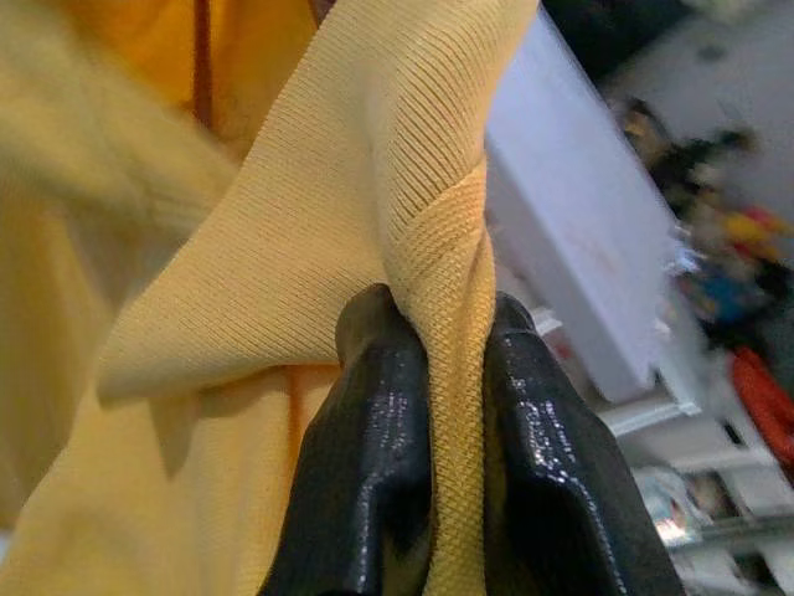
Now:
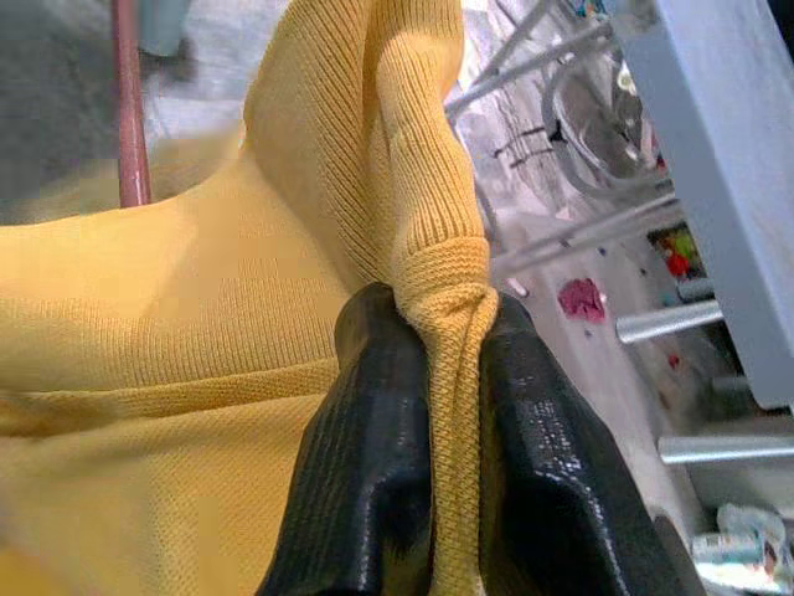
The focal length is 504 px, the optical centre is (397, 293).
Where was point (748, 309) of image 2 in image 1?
[581, 318]
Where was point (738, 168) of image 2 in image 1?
[547, 195]
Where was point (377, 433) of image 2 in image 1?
on the gripper
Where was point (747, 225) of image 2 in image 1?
[562, 245]
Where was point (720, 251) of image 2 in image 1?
[546, 271]
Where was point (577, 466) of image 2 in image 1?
on the gripper
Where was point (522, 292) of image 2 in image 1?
hidden
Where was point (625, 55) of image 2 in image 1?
hidden
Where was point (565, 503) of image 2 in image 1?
on the gripper
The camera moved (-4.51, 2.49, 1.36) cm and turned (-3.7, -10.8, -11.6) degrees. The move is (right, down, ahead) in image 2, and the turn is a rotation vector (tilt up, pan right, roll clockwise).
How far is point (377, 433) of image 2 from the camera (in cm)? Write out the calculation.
In image 1: it moves with the camera, so can't triangulate
Depth by eye ≈ 5.6 cm
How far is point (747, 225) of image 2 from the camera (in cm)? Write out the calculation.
In image 1: (562, 245)
Lens distortion: small
With the camera's turn undone = (562, 245) rotated by (3.7, 10.8, 11.6) degrees = (687, 254)
Disparity in x = 687 - 747 = -60 px
Pixels from centre = 687 - 397 = 290 px
Depth = (focal length · move right - pixels from centre · move ahead) / disparity = (504 · (-4.51) - 290 · 1.36) / (-60) = (-2273.04 - 394.4) / (-60) = -2667.44 / (-60) = 44.5 cm
